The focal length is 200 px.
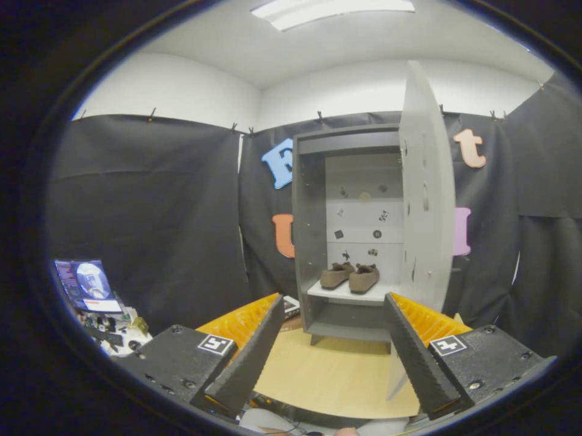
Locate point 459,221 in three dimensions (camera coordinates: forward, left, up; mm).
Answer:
(768, -876, -10)

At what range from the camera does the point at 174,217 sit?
1.020m

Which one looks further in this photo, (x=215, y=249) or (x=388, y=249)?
(x=215, y=249)

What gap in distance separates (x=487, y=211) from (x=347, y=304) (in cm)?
97.1

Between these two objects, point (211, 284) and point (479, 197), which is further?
point (211, 284)

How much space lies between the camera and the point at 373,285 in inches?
27.05

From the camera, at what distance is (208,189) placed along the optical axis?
3.913ft

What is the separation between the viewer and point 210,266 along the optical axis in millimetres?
1155

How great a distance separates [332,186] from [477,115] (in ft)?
3.695

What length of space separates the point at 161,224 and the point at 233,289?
0.677 m

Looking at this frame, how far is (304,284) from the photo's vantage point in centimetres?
66.6

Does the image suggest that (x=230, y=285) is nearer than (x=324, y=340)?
No

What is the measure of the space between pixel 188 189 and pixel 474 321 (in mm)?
2049

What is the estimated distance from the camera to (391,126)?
0.490m

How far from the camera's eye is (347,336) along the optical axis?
58.5 cm

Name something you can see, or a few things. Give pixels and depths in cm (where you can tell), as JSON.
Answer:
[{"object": "monitor", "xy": [86, 285]}, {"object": "bright ceiling light", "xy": [333, 12]}, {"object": "cabinet", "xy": [309, 230], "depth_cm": 73.0}]

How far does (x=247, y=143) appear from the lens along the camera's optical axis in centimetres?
136.8

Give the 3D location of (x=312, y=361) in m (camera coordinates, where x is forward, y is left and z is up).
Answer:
(0.575, -0.044, -0.639)
